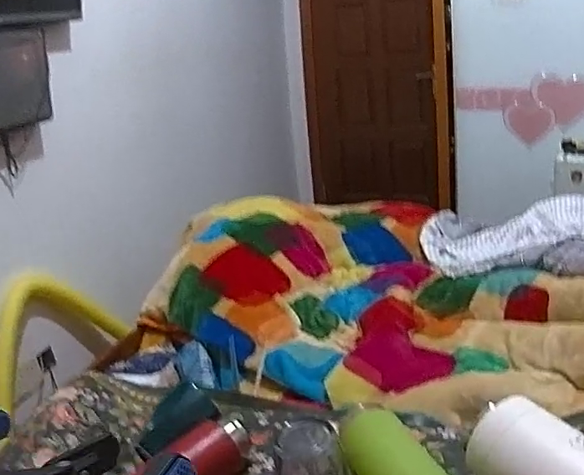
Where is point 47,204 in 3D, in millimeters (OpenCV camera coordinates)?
(-790, -127, 1529)

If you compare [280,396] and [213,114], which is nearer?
[280,396]

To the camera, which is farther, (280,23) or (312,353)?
(280,23)

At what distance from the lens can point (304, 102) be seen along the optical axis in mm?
3104

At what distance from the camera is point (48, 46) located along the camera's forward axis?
1.48 m

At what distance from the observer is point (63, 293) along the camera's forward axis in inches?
59.84

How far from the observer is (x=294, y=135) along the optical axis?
3180 mm

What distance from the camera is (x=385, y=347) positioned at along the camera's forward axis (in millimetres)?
776

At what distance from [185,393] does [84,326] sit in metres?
1.29

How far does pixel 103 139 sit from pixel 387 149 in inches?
68.05

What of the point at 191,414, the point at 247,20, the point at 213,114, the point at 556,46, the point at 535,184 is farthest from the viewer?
the point at 247,20

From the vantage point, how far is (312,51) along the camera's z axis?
9.794 feet

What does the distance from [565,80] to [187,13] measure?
5.423 feet

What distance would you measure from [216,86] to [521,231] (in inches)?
69.16

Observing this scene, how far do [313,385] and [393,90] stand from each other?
239.3cm

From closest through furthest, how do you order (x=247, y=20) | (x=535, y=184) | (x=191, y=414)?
(x=191, y=414), (x=535, y=184), (x=247, y=20)

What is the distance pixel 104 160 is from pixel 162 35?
61.3 cm

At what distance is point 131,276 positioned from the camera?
6.270 ft

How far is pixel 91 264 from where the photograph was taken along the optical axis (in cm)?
171.5

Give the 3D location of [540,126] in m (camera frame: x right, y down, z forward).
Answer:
(1.031, -0.509, 2.007)

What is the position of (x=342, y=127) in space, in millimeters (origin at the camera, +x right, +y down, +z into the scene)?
(283, -657, 3048)

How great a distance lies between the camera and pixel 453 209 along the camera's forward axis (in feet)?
7.51

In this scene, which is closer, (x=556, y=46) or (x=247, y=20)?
(x=556, y=46)
